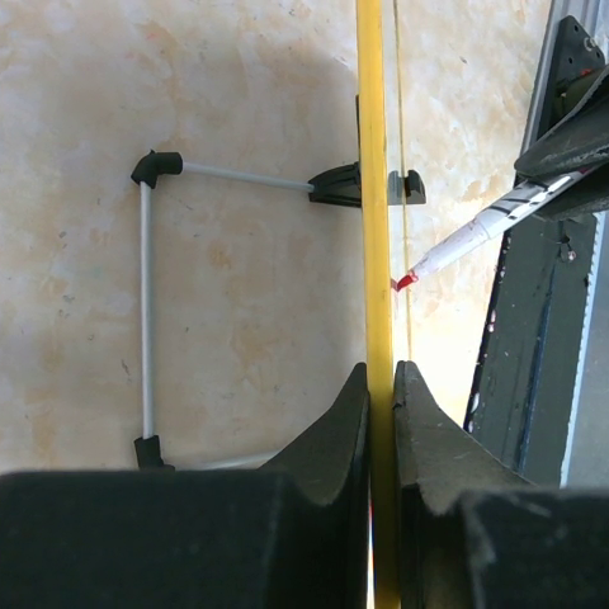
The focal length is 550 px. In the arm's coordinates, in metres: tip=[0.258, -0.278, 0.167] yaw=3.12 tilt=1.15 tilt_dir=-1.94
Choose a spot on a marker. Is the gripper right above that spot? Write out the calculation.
Marker: pixel (528, 197)
Going straight down, the gripper lands at: (195, 382)
Error right in the picture ≈ 0.050 m
Error up in the picture ≈ 0.059 m
Picture right, in the arm's axes = (cos(yaw), sin(yaw)) = (cos(3.12), sin(3.12)) = (-1.000, 0.022)
Picture up, in the arm's axes = (-sin(yaw), cos(yaw)) = (-0.022, -1.000)
Move = error right × picture right + error up × picture up = 0.050 × (-1.000, 0.022) + 0.059 × (-0.022, -1.000) = (-0.051, -0.058) m
New position = tip + move = (0.258, -0.278) + (-0.051, -0.058) = (0.207, -0.336) m
Distance to move = √((-0.051)² + (-0.058)²) = 0.077 m
Lined up (within 0.02 m)? 0.077 ≥ 0.02, so no
